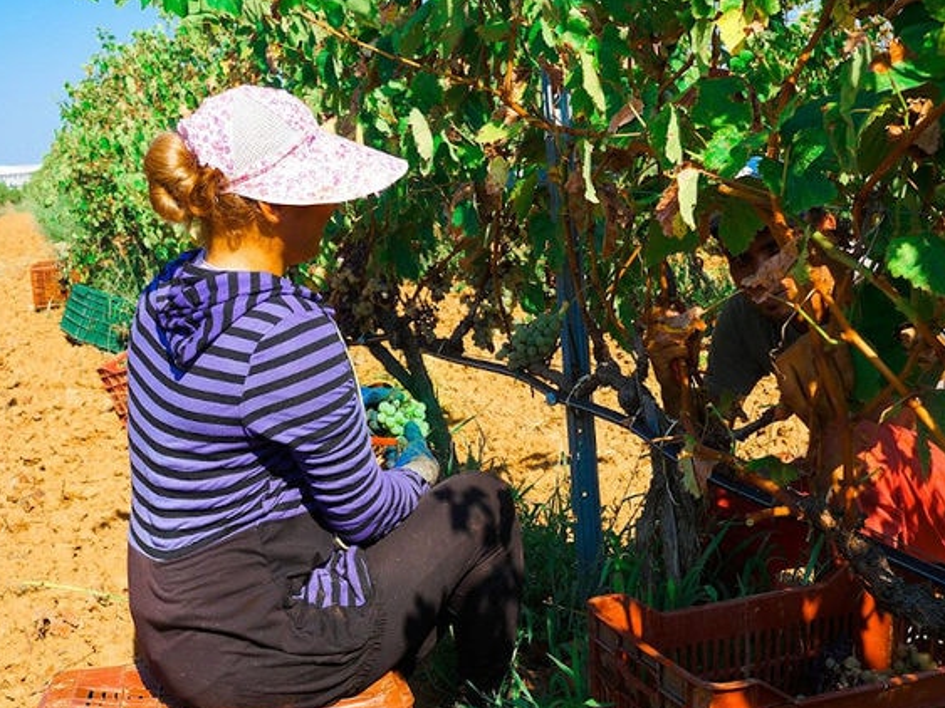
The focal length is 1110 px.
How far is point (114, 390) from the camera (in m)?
5.766
